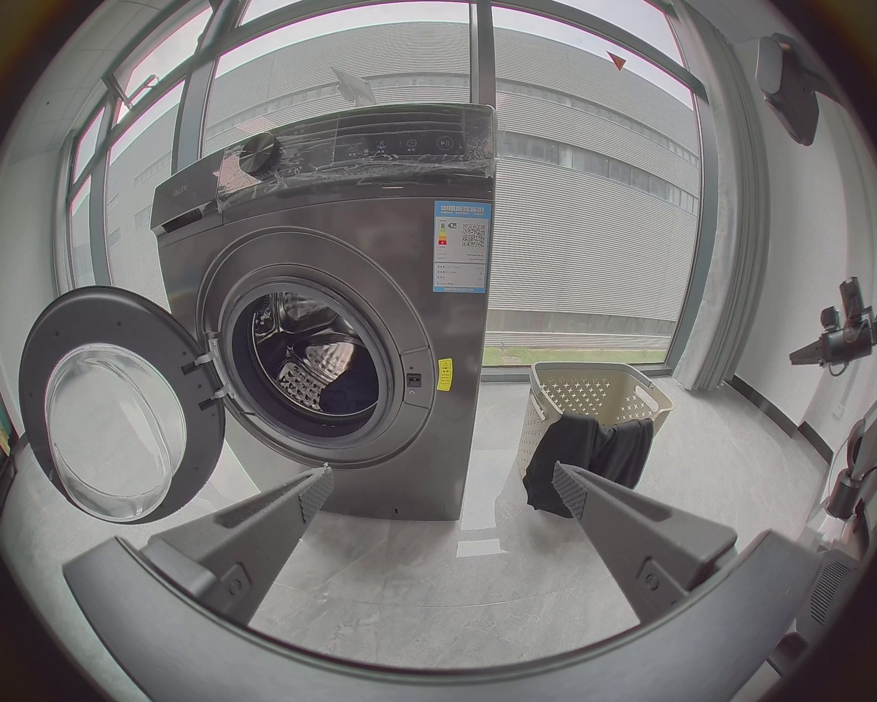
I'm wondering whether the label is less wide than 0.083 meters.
yes
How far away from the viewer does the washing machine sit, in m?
about 0.402 meters
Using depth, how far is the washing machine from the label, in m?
about 0.304 meters
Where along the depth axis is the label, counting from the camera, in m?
about 0.268 meters
